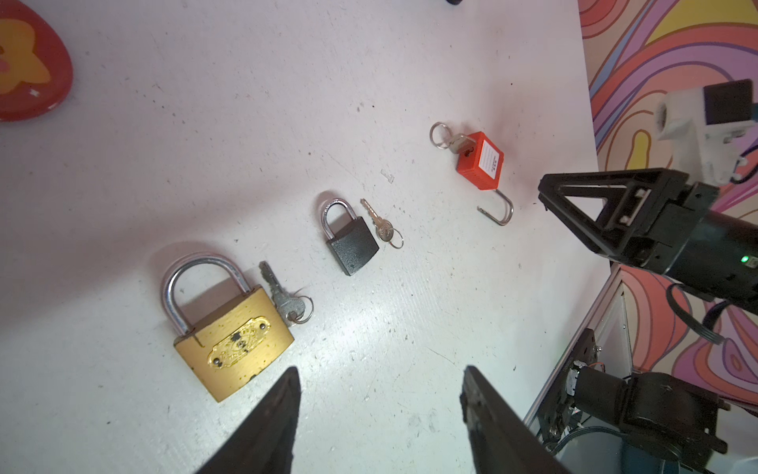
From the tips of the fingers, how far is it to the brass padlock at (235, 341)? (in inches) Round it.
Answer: 4 inches
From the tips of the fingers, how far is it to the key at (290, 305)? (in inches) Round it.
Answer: 4 inches
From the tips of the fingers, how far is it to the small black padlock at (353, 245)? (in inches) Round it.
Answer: 4 inches
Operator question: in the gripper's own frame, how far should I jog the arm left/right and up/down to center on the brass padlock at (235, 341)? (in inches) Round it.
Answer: left: 3 inches, then down: 1 inch
